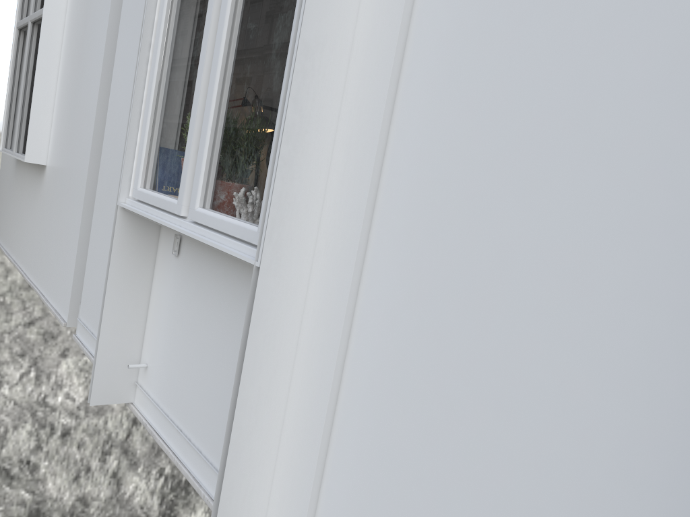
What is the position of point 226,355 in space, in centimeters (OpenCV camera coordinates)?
(-37, 31, 185)

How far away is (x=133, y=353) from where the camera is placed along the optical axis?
2383mm

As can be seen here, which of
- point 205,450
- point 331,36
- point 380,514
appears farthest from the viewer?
point 205,450

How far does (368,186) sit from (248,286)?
60 cm

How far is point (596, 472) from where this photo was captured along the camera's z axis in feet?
3.00

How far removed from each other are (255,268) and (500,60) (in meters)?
0.71

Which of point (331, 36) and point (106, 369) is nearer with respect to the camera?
point (331, 36)

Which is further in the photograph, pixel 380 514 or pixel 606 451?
pixel 380 514

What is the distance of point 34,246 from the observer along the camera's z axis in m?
4.07

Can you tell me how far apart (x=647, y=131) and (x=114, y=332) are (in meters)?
2.02

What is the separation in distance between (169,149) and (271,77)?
65 cm

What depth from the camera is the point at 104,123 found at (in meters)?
3.20

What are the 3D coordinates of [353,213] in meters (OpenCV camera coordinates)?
(0.02, -0.10, 1.38)

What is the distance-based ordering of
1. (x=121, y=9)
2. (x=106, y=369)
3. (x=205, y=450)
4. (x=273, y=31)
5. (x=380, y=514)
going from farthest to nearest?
(x=121, y=9) → (x=106, y=369) → (x=205, y=450) → (x=273, y=31) → (x=380, y=514)

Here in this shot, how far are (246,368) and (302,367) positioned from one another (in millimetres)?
140

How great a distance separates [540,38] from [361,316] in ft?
2.24

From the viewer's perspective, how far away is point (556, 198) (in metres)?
1.00

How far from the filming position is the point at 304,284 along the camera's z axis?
1486mm

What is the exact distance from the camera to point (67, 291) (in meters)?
3.33

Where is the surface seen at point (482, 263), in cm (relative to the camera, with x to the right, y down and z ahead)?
(26, 1, 111)

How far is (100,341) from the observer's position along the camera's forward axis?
2.29 metres

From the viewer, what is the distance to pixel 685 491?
2.68ft

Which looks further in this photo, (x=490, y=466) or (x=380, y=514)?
(x=380, y=514)
